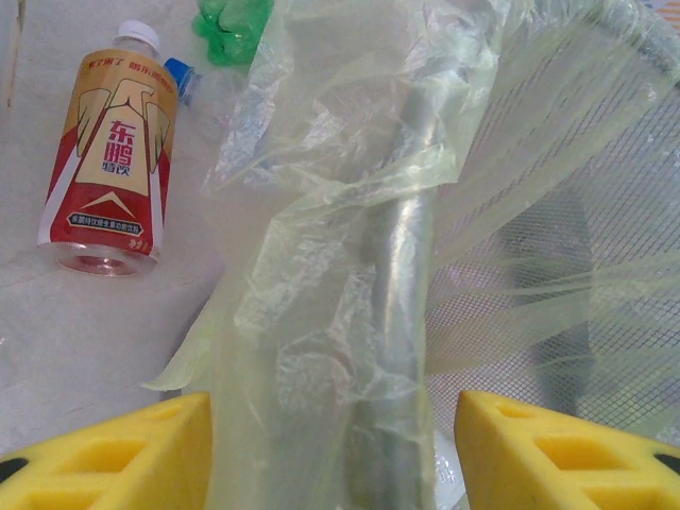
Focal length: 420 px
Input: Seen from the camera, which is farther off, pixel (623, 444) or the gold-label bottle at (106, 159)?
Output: The gold-label bottle at (106, 159) is the more distant one.
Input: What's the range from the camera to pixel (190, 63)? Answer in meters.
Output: Somewhere near 0.368 meters.
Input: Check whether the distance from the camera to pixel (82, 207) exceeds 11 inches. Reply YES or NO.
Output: NO
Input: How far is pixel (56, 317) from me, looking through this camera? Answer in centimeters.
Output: It's about 26.8 centimeters away.
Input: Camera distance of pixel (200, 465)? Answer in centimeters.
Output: That's 8.1 centimeters.
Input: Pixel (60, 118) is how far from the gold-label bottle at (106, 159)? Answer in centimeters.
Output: Just about 9.4 centimeters.
